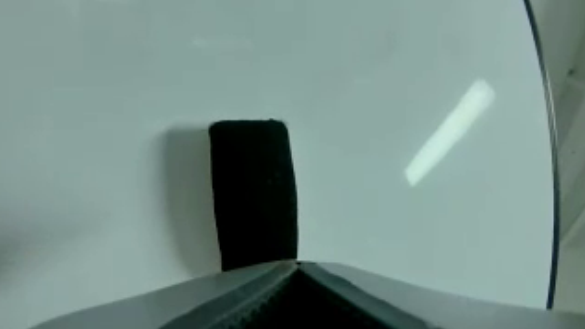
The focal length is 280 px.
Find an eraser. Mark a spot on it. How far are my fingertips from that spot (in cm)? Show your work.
Where the fingertips would meet: at (311, 256), depth ≈ 11.0 cm
Eraser: at (251, 194), depth ≈ 16.8 cm
Ahead = object depth − fingertip depth = 16.8 − 11.0 = 5.8 cm
Right of the fingertips ≈ -3.3 cm
Down from the fingertips ≈ -1.2 cm
Total distance = √(ahead² + right² + down²) = √(5.8² + (-3.3)² + (-1.2)²) = 6.8 cm
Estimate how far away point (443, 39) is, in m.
0.273
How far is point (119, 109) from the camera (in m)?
0.180
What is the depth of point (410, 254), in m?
0.236
